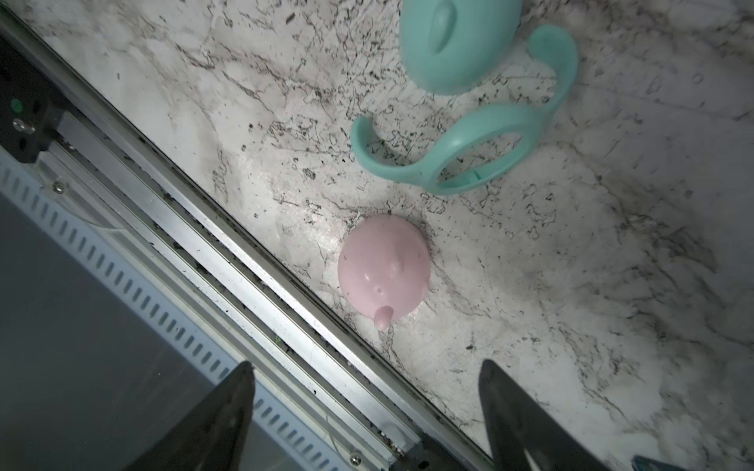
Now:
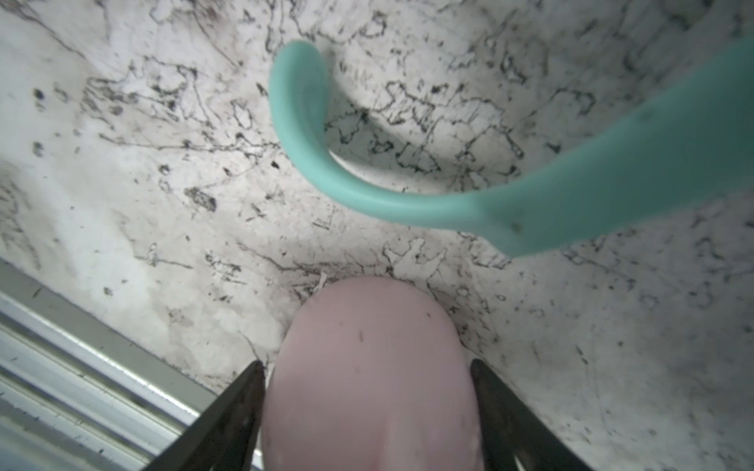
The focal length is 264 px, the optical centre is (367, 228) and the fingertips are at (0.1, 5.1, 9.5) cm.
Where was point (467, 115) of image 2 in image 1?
[424, 145]
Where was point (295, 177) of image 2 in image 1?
[351, 166]
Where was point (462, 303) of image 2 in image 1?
[422, 230]
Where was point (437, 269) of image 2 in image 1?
[411, 212]
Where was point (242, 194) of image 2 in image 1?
[327, 172]
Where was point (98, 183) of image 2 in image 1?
[265, 164]
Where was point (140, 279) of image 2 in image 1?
[272, 210]
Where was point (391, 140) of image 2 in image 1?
[393, 153]
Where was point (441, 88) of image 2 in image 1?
[414, 133]
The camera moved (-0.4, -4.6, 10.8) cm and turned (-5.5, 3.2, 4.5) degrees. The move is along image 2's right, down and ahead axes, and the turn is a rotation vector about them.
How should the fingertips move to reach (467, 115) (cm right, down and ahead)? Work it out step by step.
Same point in image 1: (424, 145)
Lens distortion: small
With the camera's turn undone = (424, 145) rotated by (5.5, -3.2, -4.5) degrees = (403, 113)
Parallax in x = 403 - 467 = -64 px
Pixels from centre = 403 - 367 = 36 px
Depth = (focal length × move right - pixels from centre × move ahead) / parallax = (264 × (-0.4) - 36 × 10.8) / (-64) = (-105.6 - 388.8) / (-64) = -494.4 / (-64) = 7.7 cm
Right of the camera ≈ 2.9 cm
Down from the camera ≈ -3.1 cm
From the fingertips = (right, down, depth) - fingertips = (2.9, -3.1, 7.7) - (0.1, 5.1, 9.5) = (2.8, -8.2, -1.8) cm
Between the fingers? no
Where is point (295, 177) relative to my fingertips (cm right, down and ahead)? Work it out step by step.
Same point in image 1: (351, 166)
Lens distortion: small, but non-square pixels can throw off triangulation
Estimated depth ≈ 8.5 cm
Right of the camera ≈ -2.3 cm
Down from the camera ≈ -1.5 cm
From the fingertips = (right, down, depth) - fingertips = (-2.3, -1.5, 8.5) - (0.1, 5.1, 9.5) = (-2.4, -6.6, -1.0) cm
Between the fingers? no
